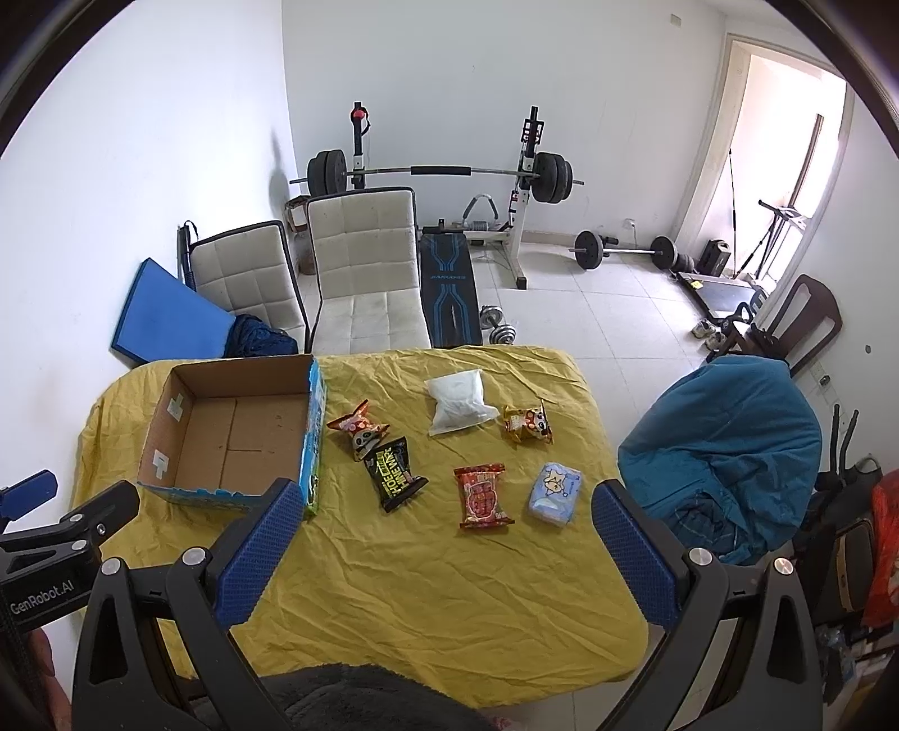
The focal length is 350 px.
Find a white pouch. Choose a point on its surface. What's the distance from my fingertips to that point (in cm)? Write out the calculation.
Where the fingertips would meet: at (448, 476), depth ≈ 12.9 cm
White pouch: at (459, 401), depth ≈ 59.6 cm
Forward = object depth - fingertip depth = 59.6 - 12.9 = 46.7 cm
Right of the fingertips ≈ 2.3 cm
Down from the fingertips ≈ -0.2 cm
Distance = √(forward² + right² + down²) = √(46.7² + 2.3² + (-0.2)²) = 46.8 cm
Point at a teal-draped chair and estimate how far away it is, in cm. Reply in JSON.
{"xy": [725, 439], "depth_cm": 69.5}
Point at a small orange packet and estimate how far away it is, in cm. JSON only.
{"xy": [527, 424], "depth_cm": 58.4}
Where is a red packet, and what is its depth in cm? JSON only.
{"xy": [482, 495], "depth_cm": 51.5}
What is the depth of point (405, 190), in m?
1.056
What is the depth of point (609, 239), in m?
2.292
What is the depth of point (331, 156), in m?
1.512
